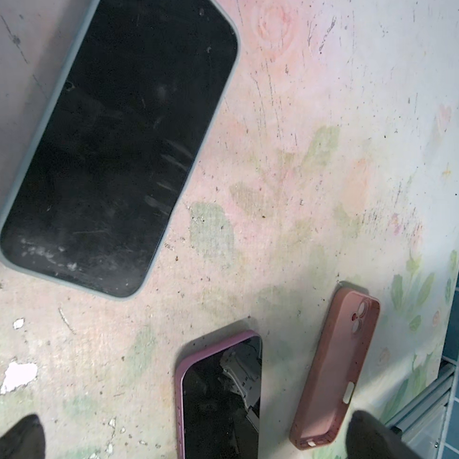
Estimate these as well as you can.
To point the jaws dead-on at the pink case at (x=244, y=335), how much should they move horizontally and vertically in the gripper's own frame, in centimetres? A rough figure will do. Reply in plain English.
It's 4cm right and 7cm down in the gripper's frame.

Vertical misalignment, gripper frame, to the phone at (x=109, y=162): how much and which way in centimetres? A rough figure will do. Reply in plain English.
5cm up in the wrist view.

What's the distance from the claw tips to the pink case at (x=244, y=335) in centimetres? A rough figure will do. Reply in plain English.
The gap is 14cm.

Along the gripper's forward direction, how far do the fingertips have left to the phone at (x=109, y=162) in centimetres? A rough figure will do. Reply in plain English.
Close to 9cm.

